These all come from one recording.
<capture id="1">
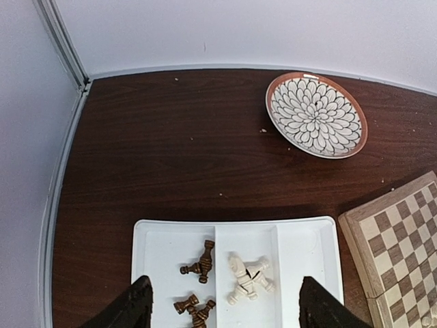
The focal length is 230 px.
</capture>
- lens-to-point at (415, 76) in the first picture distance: 0.508 meters.
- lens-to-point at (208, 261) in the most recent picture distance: 0.283 meters.
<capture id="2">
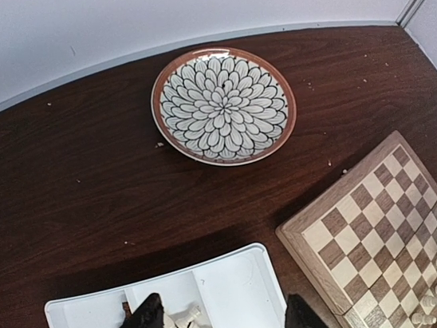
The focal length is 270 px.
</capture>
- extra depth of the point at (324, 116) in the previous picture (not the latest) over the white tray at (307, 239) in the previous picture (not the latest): 0.103 meters.
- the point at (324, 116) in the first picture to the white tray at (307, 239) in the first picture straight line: 0.242 meters.
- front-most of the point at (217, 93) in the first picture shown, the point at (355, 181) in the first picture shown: The point at (355, 181) in the first picture shown.
